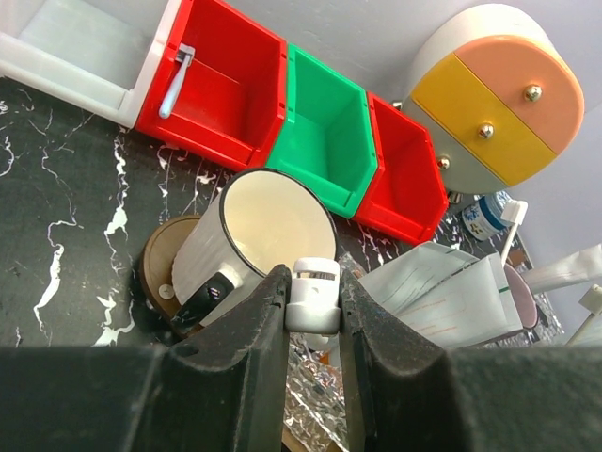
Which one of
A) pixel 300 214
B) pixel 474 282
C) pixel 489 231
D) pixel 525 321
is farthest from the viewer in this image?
pixel 489 231

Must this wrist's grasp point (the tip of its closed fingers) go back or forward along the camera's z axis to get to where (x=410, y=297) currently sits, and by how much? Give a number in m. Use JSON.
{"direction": "forward", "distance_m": 0.106}

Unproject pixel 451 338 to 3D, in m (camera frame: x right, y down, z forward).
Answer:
(0.089, 0.067, 0.236)

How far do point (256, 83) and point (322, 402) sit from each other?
1.272 feet

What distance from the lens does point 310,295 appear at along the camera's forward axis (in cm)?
11.5

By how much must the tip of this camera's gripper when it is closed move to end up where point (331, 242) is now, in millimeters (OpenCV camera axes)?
(17, -8, 132)

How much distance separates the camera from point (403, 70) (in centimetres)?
69.6

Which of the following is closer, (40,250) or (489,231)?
(40,250)

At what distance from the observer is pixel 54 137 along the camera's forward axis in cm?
33.9

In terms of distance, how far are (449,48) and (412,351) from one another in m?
0.56

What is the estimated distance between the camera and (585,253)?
1.585ft

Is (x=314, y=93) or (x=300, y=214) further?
(x=314, y=93)

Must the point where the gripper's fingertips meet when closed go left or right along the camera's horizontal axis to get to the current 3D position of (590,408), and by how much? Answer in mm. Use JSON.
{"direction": "right", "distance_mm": 17}

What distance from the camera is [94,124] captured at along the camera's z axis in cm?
36.8

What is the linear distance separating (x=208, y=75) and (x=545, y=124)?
0.45m

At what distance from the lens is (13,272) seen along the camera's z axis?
274mm

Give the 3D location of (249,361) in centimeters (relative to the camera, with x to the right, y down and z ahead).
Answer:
(-0.9, 2.4, 7.2)

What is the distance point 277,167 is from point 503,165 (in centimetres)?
37.3

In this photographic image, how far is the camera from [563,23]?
646mm

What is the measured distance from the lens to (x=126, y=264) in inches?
12.56

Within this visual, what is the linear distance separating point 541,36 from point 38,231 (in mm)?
630

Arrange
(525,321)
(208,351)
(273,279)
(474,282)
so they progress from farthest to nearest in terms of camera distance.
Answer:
1. (525,321)
2. (474,282)
3. (273,279)
4. (208,351)

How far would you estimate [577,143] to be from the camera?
801 mm

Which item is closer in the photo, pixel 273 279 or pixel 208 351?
pixel 208 351

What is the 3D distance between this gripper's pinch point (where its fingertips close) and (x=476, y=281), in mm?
135

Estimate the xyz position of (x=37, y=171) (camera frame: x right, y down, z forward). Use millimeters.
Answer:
(-201, -41, 318)

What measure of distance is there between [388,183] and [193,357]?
1.805ft
